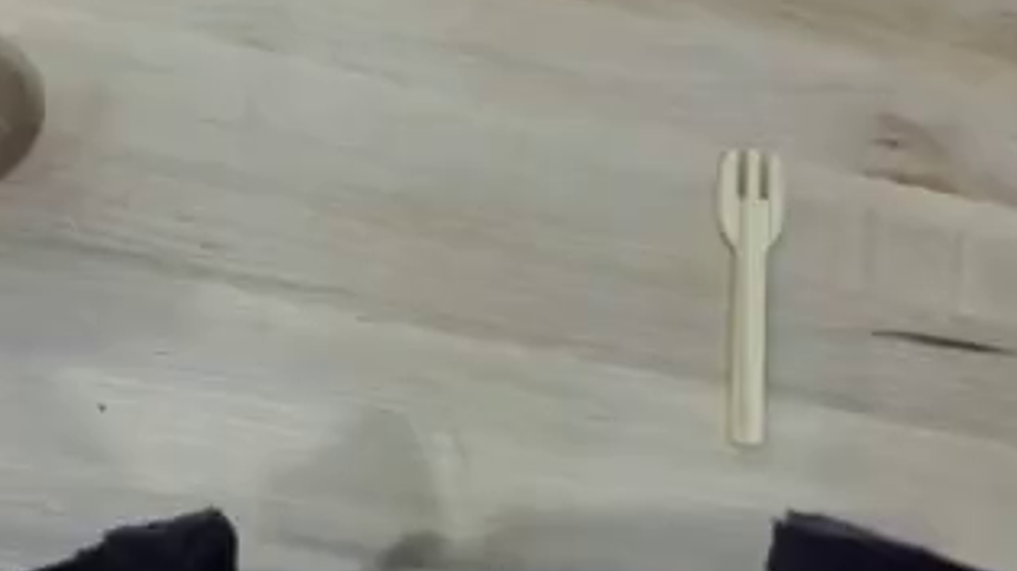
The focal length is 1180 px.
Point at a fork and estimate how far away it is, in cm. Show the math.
Position in the image: (753, 175)
Edges: (750, 150), (750, 443)
Size in pixels = 443 − 150 = 293 px
True size ≈ 11.2 cm
Distance from the camera = focal length × true size ÷ size in pixels = 1180 × 11.2 ÷ 293 = 45.1 cm
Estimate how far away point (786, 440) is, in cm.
44.6
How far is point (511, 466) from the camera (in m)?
0.44
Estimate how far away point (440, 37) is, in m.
0.45
